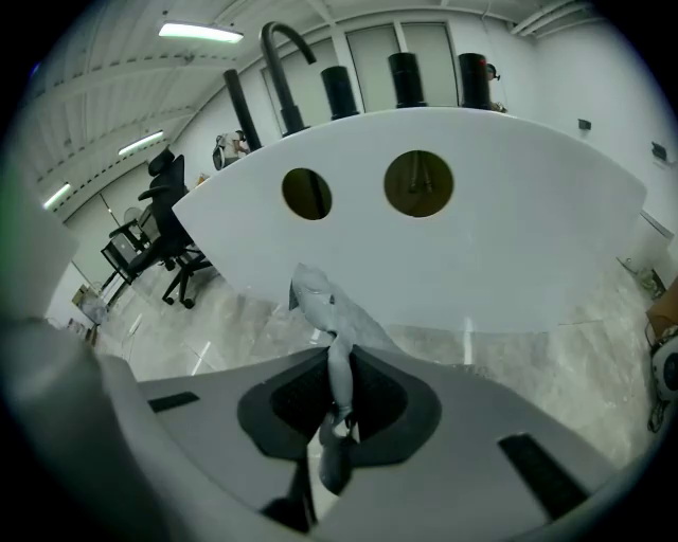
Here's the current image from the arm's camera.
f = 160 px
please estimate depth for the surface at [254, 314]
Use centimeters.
69.9

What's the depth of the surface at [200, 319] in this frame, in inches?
29.5

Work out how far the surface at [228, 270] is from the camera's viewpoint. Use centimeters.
65.1

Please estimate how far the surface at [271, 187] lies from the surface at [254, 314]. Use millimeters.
626

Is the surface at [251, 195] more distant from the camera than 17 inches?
No

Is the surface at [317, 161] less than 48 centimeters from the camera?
Yes

